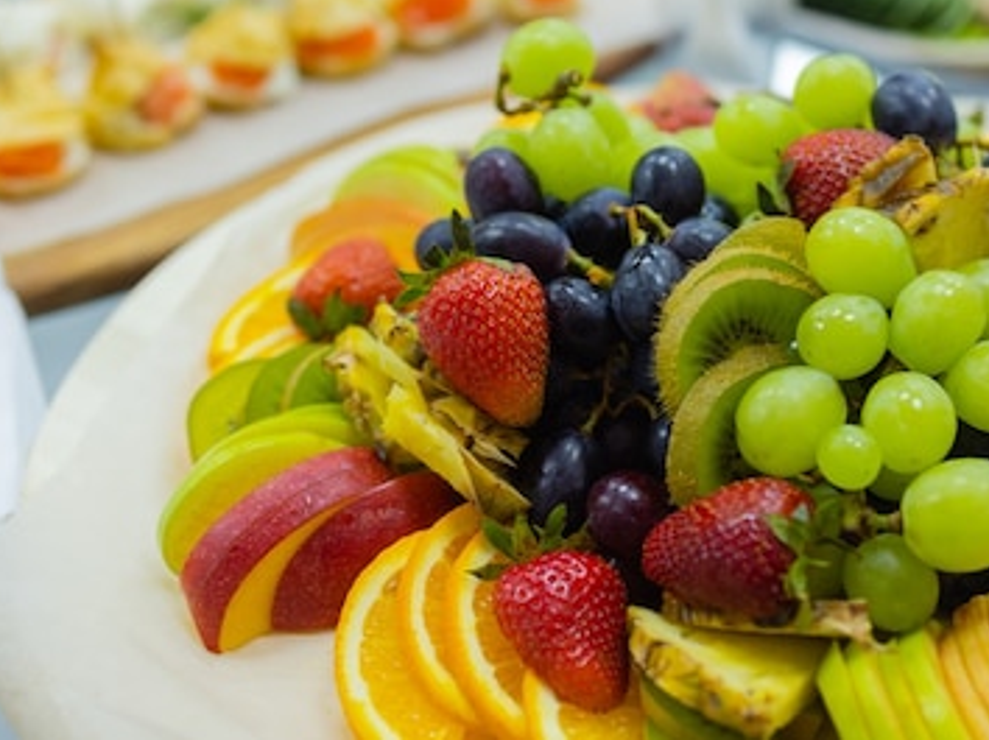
How far does the apple slice at column 244, row 478 lie from the point of view of this shot?
about 70.3cm
does the camera sit more than 40cm from the citrus slice at column 434, row 607
True or false?
true
Going by depth from the camera, is the spot at column 76, row 26 the nearer one relative to the red apple skin slice at column 266, row 543? True or false?
false
